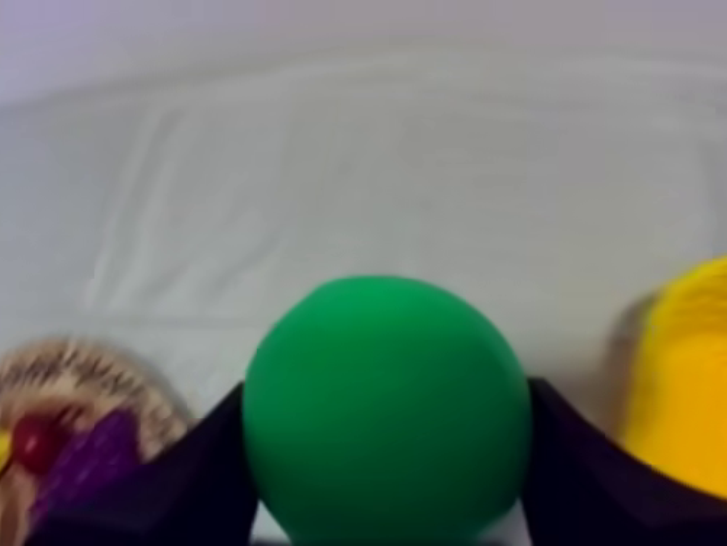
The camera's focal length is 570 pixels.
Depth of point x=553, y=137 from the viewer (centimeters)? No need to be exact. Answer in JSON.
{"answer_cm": 39}

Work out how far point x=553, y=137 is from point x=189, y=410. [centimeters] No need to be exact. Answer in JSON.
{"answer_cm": 32}

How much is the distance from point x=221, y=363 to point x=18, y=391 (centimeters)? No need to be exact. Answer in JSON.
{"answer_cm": 18}

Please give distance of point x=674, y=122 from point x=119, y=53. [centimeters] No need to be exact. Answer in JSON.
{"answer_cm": 49}

